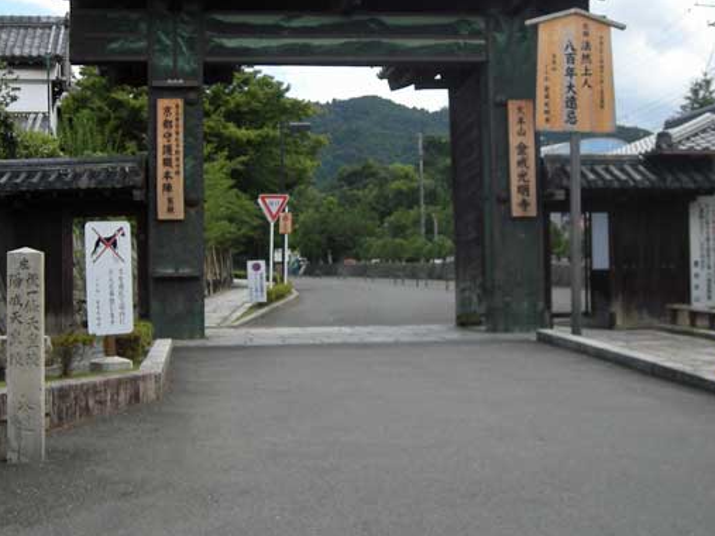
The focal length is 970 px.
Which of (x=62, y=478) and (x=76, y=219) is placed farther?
(x=76, y=219)

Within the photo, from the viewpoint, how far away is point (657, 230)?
1753cm

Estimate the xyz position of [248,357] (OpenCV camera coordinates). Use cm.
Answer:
(-150, 123, 1344)

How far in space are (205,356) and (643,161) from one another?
8717 millimetres

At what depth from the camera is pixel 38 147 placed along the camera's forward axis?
20.2 meters

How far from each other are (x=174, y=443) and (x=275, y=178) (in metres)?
33.0

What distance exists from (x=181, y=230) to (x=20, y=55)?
71.7 ft

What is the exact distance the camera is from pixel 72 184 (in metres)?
15.1

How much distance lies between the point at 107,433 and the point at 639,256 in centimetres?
1177

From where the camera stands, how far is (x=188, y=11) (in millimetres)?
15305

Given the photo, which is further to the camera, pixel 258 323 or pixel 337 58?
pixel 258 323

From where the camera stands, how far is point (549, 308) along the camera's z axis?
17180 mm

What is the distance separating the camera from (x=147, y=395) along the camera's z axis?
974 cm

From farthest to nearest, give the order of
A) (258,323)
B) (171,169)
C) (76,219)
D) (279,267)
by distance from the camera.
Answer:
(279,267), (258,323), (76,219), (171,169)

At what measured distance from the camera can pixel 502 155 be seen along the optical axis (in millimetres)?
16241

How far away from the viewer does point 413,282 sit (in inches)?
2212

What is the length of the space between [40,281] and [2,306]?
9.61m

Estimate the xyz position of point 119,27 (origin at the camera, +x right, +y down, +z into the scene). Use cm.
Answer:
(-378, -381, 1517)

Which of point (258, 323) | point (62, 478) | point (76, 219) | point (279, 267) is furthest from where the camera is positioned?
point (279, 267)

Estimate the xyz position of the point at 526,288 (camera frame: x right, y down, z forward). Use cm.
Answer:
(282, 33, 1636)

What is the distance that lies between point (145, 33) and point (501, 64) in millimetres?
5893

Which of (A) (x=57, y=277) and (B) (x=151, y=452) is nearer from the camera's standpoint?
(B) (x=151, y=452)

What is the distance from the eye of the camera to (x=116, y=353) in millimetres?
10649
